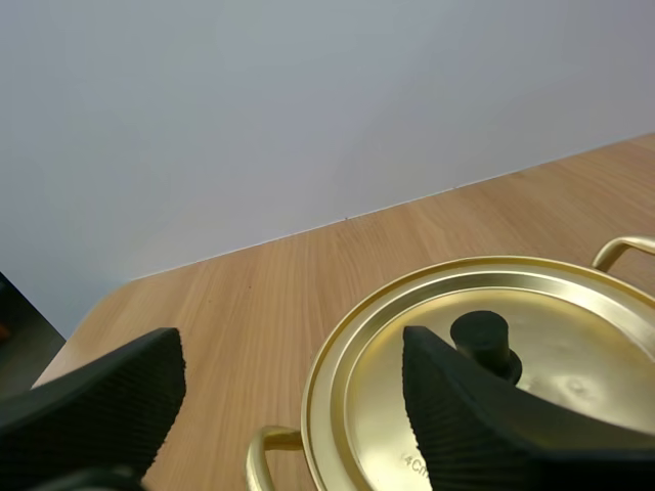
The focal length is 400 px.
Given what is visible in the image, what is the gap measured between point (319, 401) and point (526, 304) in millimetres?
120

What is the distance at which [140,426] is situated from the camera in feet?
0.302

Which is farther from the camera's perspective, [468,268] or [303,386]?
[303,386]

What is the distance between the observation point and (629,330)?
0.178m

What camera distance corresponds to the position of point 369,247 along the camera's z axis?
0.430 m

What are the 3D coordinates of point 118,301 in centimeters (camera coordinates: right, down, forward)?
(-26.9, 7.0, 49.1)

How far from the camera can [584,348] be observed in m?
0.183

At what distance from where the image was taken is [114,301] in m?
0.495

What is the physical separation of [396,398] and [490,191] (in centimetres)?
32.9

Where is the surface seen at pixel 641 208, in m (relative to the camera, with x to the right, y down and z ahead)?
(0.273, -0.033, 0.351)

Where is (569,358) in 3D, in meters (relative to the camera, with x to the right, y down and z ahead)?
(0.108, 0.052, 0.181)

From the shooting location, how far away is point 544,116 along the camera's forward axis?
444 mm

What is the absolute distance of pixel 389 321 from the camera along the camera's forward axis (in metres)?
0.231

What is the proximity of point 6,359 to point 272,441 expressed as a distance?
2.120 metres

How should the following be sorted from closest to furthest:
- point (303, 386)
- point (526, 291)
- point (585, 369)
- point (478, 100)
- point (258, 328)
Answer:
1. point (585, 369)
2. point (526, 291)
3. point (303, 386)
4. point (258, 328)
5. point (478, 100)

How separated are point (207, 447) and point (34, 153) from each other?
1.226ft

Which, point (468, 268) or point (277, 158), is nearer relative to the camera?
point (468, 268)

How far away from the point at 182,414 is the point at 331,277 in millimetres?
178

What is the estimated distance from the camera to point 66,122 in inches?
16.33

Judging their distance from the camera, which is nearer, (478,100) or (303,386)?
(303,386)

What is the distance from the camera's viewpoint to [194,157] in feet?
1.461

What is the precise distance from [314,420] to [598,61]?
463 millimetres

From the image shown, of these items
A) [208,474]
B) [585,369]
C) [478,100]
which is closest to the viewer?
[585,369]
